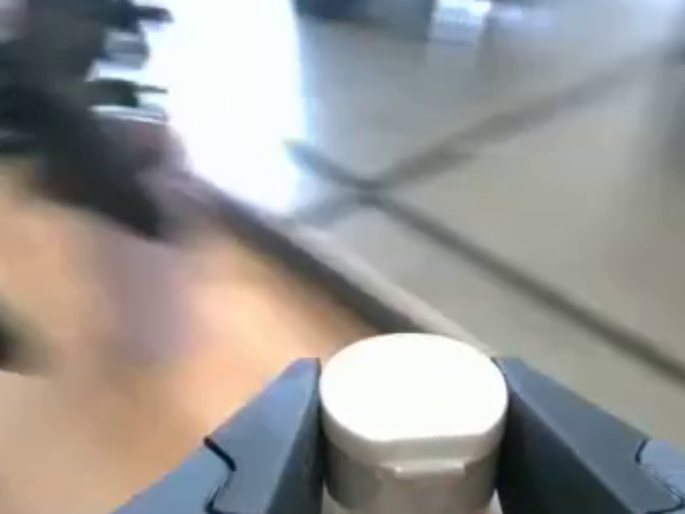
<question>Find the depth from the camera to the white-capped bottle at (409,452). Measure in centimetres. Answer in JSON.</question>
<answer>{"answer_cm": 8.3}</answer>
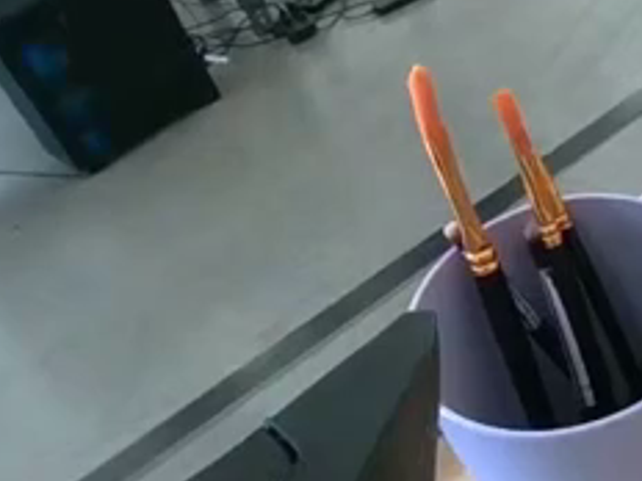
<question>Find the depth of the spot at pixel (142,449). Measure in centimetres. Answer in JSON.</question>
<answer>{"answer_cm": 171.8}</answer>
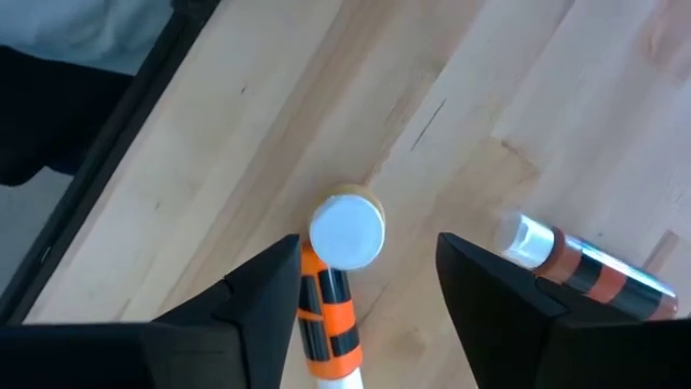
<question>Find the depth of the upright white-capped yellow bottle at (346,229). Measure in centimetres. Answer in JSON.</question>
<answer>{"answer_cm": 12.4}</answer>
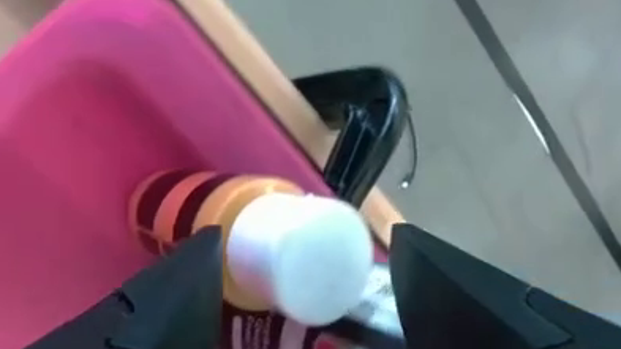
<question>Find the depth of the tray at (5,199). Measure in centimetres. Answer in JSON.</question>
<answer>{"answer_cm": 16.1}</answer>
